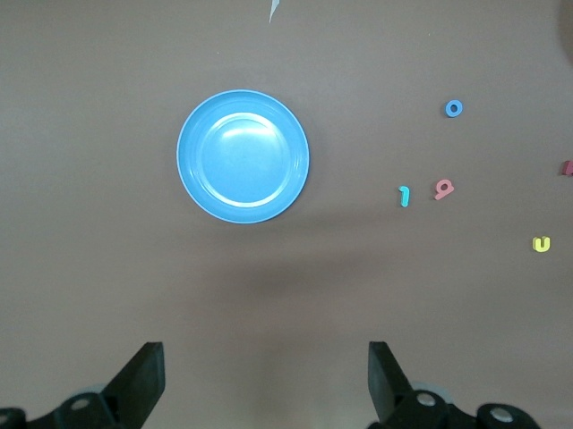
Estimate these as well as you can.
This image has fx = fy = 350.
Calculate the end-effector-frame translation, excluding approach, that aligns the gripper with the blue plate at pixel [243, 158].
2.4 inches left / 4.8 inches up
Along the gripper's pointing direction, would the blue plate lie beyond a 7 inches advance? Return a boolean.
true
